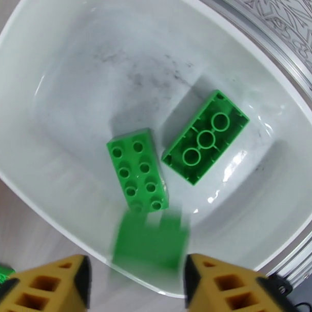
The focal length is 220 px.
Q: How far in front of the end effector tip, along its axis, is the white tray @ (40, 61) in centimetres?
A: 12.1 centimeters
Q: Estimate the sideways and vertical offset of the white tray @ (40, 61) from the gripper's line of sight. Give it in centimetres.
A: left by 8.9 centimeters, then up by 8.7 centimeters
